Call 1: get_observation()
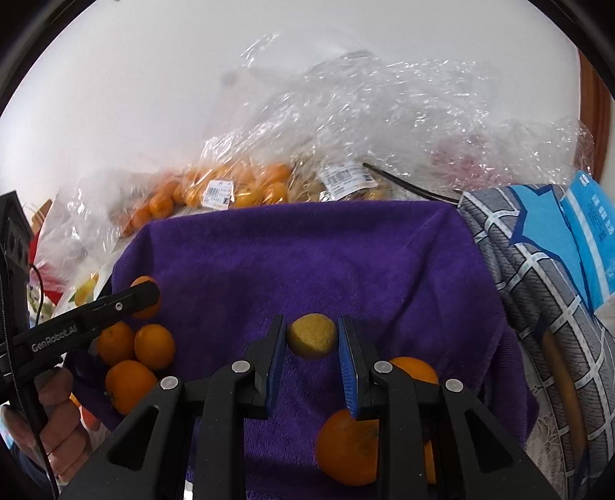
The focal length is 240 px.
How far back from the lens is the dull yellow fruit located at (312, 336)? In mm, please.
109 millimetres.
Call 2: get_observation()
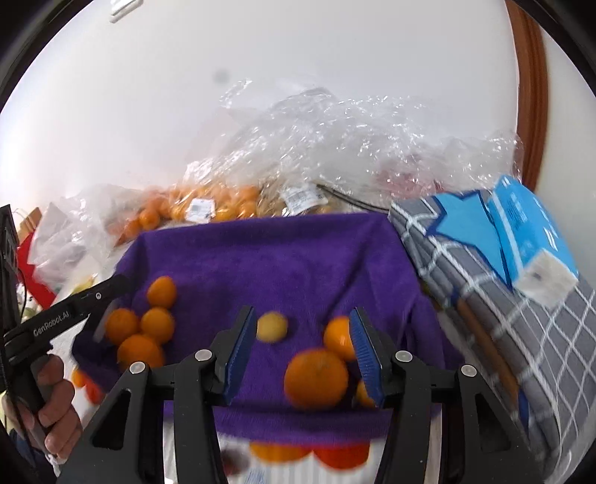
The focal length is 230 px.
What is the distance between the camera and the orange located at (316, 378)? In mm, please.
123 millimetres.
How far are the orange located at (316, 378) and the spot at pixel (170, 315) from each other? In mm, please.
144 millimetres.
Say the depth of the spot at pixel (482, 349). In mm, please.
127 millimetres.
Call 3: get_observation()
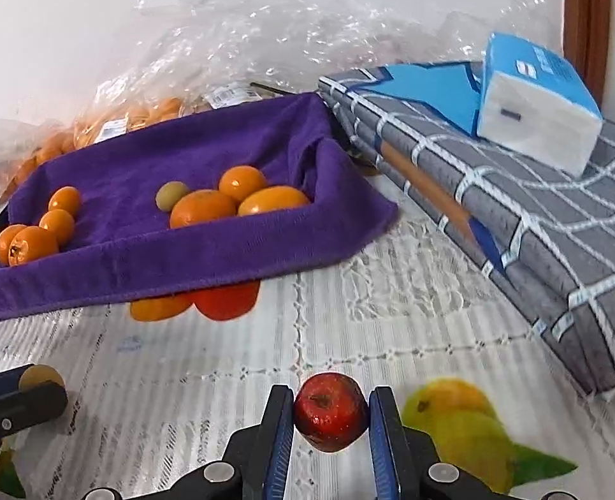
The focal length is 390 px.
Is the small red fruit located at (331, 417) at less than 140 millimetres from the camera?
Yes.
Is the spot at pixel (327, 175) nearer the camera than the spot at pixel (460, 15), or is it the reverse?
The spot at pixel (327, 175).
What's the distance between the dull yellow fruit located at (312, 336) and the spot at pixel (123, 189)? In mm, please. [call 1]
330 millimetres.
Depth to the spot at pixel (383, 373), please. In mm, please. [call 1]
72 millimetres.
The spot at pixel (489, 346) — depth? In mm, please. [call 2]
119 millimetres.
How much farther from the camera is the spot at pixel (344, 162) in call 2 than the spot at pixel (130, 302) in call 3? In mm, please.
91 millimetres.
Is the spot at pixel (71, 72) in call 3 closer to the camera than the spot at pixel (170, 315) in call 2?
No.
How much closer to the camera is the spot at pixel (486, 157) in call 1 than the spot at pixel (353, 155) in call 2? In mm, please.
114 millimetres.
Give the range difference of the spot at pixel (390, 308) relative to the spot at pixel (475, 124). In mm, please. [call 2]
-126 millimetres.
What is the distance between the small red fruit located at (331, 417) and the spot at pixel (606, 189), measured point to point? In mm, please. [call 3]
253 millimetres.
